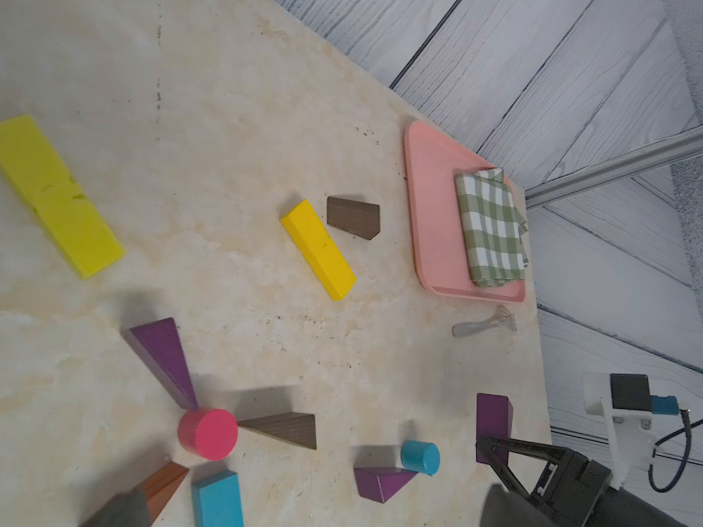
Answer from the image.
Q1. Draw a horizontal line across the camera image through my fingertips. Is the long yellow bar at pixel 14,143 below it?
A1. No

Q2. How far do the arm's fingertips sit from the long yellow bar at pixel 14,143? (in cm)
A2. 23.7 centimetres

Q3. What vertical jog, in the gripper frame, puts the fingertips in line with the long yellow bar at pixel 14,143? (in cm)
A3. 6.3 centimetres up

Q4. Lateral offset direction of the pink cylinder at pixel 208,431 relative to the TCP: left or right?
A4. Left

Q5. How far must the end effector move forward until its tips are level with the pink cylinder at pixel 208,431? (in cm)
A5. 11.3 centimetres

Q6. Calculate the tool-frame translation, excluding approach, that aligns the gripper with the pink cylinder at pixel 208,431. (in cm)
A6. 6.2 centimetres left, 9.4 centimetres down

